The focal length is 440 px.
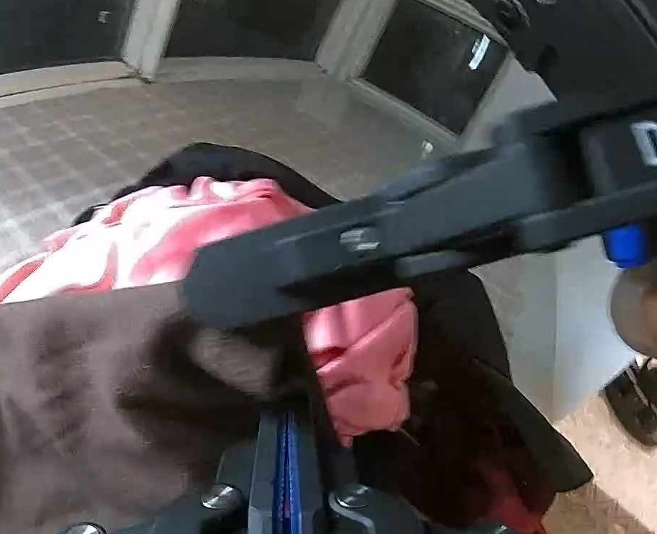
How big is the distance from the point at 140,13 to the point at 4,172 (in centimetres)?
46.0

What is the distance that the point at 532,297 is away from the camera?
25.71 inches

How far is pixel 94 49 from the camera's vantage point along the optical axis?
64.4 cm

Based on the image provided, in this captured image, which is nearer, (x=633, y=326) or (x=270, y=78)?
(x=633, y=326)

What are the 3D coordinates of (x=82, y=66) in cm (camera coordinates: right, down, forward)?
(-41.5, -35.4, 62.4)

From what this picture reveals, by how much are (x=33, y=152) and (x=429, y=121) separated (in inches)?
41.32

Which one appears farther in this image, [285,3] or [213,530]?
[285,3]

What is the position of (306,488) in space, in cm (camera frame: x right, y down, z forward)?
(-0.4, 4.5, 8.2)

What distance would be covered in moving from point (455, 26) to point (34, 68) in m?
1.065

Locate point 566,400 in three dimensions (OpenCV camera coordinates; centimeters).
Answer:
(28.9, 15.4, 46.0)

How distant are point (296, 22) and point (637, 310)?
1.249 meters

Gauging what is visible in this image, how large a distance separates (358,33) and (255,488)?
1365mm

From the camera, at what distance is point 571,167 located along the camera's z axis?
0.213 feet

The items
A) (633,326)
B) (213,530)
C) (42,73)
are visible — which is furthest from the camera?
(42,73)

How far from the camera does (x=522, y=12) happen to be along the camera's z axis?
0.303ft

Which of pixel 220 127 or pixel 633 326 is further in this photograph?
pixel 220 127

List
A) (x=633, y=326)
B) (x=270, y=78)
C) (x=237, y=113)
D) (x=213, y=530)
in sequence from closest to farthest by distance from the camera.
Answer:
(x=213, y=530) < (x=633, y=326) < (x=237, y=113) < (x=270, y=78)

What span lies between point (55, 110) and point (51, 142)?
0.344 ft

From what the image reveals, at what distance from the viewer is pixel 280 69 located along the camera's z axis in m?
1.092

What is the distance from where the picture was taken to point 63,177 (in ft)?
1.328

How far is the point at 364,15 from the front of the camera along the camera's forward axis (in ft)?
3.876

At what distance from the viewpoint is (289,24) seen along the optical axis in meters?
1.098

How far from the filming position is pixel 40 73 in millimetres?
554
